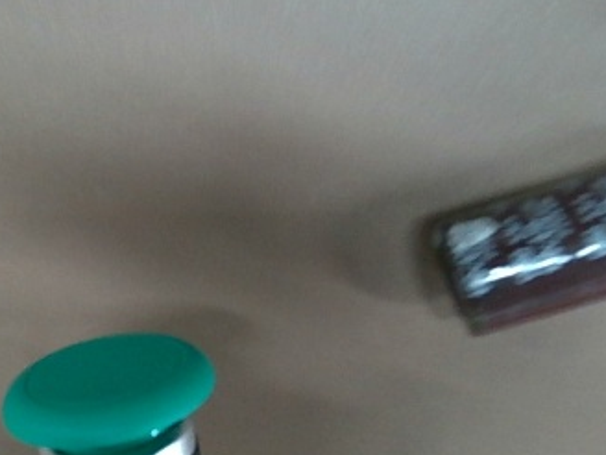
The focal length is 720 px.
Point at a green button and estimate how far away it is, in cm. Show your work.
Position in the image: (104, 396)
Edge pixels: (5, 425), (209, 364)
Size in pixels = √((209 − 5)² + (425 − 364)²) = 213 px
Real size ≈ 4.0 cm
Depth = focal length × real size ÷ size in pixels = 720 × 4.0 ÷ 213 = 13.5 cm
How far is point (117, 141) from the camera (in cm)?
18.2
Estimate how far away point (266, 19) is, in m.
0.169
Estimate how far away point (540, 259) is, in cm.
15.5
